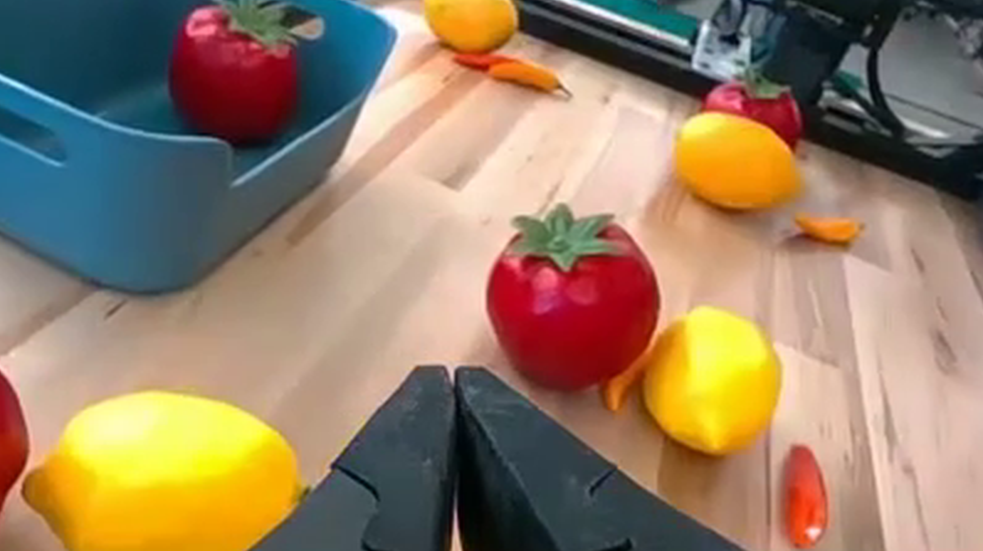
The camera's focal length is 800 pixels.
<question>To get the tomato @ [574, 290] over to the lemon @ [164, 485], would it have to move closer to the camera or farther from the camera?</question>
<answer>closer</answer>
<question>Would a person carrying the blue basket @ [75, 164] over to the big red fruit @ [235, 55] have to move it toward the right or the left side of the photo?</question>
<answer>right</answer>
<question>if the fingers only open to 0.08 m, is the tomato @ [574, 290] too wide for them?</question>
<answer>no</answer>
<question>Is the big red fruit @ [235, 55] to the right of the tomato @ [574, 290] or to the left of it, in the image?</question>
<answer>left</answer>
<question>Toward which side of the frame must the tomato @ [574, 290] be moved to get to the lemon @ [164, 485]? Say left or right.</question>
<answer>left</answer>
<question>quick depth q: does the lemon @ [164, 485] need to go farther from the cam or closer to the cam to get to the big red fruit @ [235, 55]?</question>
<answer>farther</answer>
